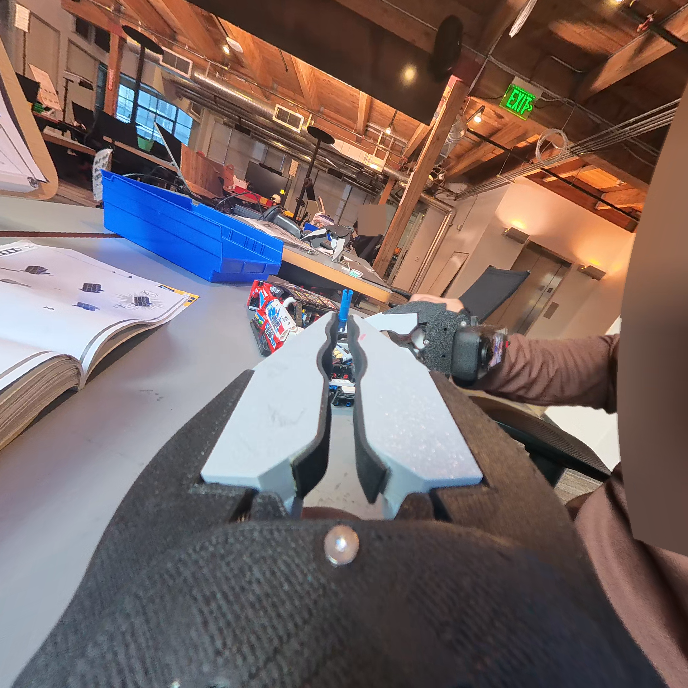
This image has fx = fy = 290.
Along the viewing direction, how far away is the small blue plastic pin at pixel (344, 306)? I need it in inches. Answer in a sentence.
From the viewpoint of this photo, the small blue plastic pin at pixel (344, 306) is 5.6 inches away.
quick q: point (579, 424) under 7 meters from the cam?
Yes.
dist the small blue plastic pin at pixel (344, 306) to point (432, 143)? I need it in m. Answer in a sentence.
Point (432, 143) lies at a distance from the small blue plastic pin at pixel (344, 306) of about 4.312 meters.
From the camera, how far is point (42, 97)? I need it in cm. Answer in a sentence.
Point (42, 97) appears at a camera distance of 389.1 centimeters.
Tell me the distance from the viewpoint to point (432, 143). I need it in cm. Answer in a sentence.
Along the camera's viewing axis, point (432, 143) is 353.2 centimeters out.
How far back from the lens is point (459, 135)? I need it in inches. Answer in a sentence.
Point (459, 135) appears at a camera distance of 157.2 inches.
